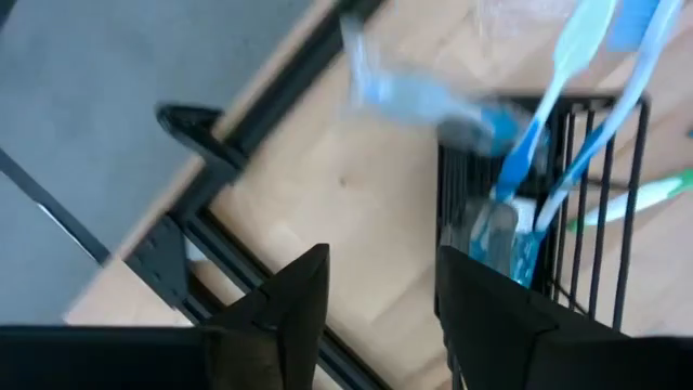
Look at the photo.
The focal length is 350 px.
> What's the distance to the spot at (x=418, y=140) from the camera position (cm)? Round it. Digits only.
26
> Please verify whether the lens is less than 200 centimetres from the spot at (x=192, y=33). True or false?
True
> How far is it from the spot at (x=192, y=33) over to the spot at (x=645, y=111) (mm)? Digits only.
1230
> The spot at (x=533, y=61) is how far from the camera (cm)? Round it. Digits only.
24
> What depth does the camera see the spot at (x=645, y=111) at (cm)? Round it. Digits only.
23
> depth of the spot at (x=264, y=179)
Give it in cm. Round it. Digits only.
28
